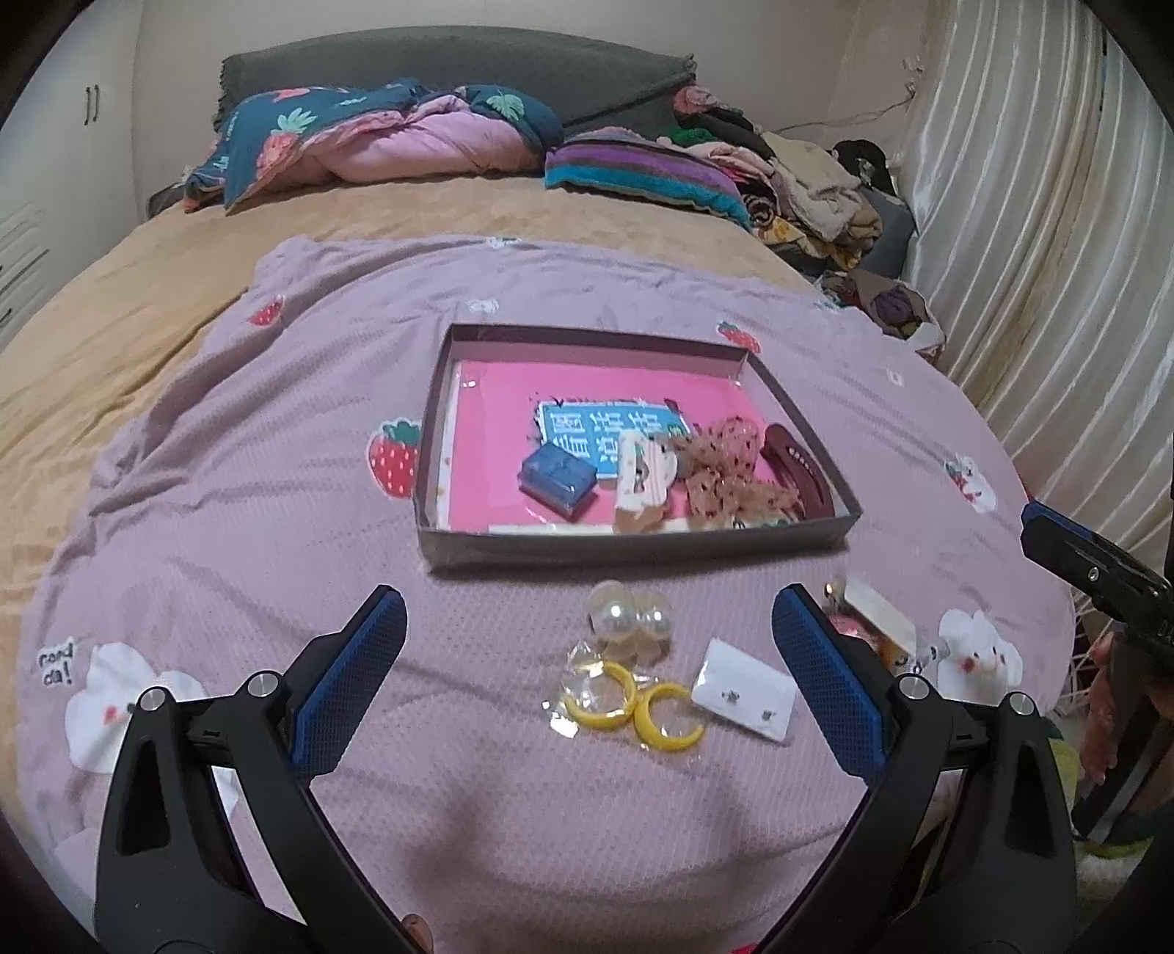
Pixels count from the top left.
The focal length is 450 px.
Query: Applying a synthetic depth-of-field filter focused right near the lens, which would lose more detail, the white stud card at [742, 696] or the dark red hair clip at [795, 470]?
Result: The dark red hair clip
Query: Moving sideways, through which edge could the dark red hair clip at [795, 470] leave the frame after the shorter trip: right or left?
Result: Right
